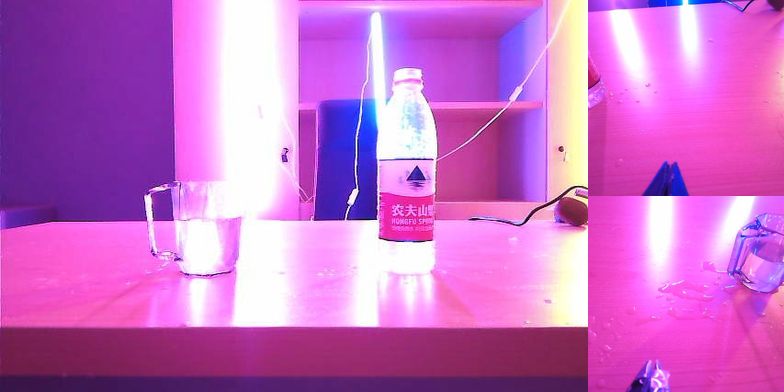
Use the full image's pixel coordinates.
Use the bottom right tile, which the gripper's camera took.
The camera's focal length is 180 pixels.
[request] Before approaching the mug at (x=765, y=253), how far must I move horizontally and vertically to be lined up?
1) left by 14 centimetres and up by 0 centimetres
2) right by 14 centimetres and up by 0 centimetres
[reply] 2
[request] how far away is the mug at (x=765, y=253) from the camera in this shot
1) 26 centimetres
2) 44 centimetres
3) 73 centimetres
4) 16 centimetres
[reply] 1
